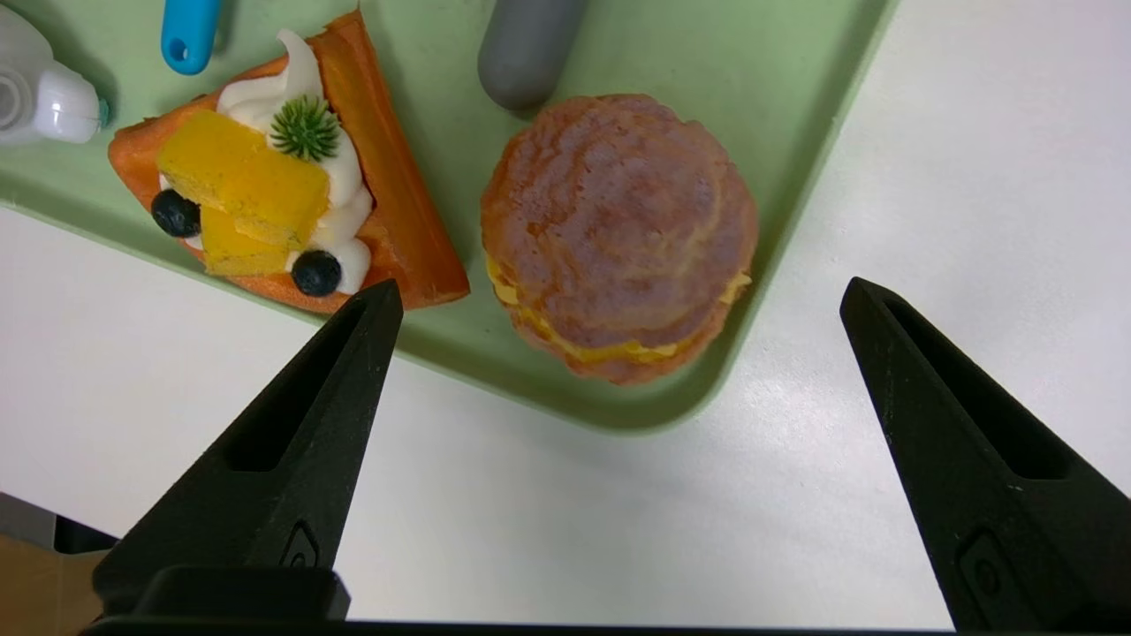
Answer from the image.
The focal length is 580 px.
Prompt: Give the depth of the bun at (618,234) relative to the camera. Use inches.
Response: 5.1 in

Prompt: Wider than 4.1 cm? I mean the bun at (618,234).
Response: yes

